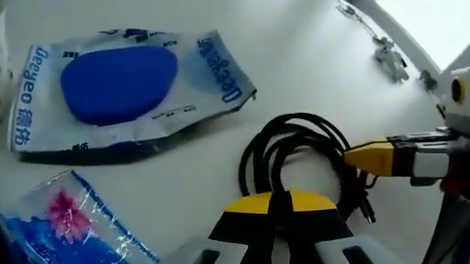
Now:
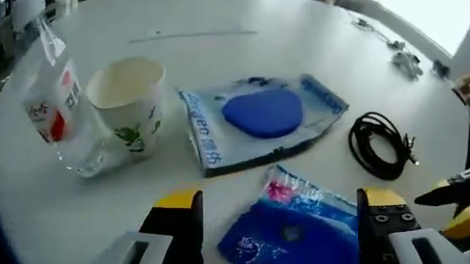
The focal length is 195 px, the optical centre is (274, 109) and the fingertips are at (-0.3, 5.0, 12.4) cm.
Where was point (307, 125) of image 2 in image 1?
[162, 112]
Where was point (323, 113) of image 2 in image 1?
[204, 96]
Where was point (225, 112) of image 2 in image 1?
[63, 74]
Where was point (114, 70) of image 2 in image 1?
out of view
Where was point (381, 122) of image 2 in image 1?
[330, 133]
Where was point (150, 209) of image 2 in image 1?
out of view
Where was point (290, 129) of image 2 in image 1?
[129, 115]
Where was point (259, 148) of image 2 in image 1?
[67, 138]
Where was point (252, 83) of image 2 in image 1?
[128, 38]
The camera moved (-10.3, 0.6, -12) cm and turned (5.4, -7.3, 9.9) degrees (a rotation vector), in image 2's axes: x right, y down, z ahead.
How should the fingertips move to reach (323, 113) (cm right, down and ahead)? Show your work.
Match in image 1: (204, 96)
Lens distortion: small
With the camera's turn undone = (204, 96) rotated by (-5.4, 7.3, -9.9) degrees = (231, 124)
Disparity in x = 231 - 323 = -92 px
Pixels from centre = 231 - 274 = -43 px
Depth = (focal length × move right - pixels from centre × move ahead) / disparity = (195 × (-10.3) - (-43) × (-12)) / (-92) = (-2008.5 - 516) / (-92) = -2524.5 / (-92) = 27.4 cm
Right of the camera ≈ 7.1 cm
Down from the camera ≈ 0.5 cm
From the fingertips = (right, down, depth) - fingertips = (7.1, 0.5, 27.4) - (-0.3, 5.0, 12.4) = (7.4, -4.5, 15.0) cm
Between the fingers? no
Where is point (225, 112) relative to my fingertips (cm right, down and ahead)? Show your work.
Match in image 1: (63, 74)
Lens distortion: too large to triangulate
Depth ≈ 22.4 cm
Right of the camera = (x - centre x) × depth / focal length = (225 - 274) × 22.4 / 195 = -5.6 cm
Down from the camera = (y - centre y) × depth / focal length = (112 - 109) × 22.4 / 195 = 0.3 cm
From the fingertips = (right, down, depth) - fingertips = (-5.6, 0.3, 22.4) - (-0.3, 5.0, 12.4) = (-5.3, -4.7, 10.0) cm
Between the fingers? no
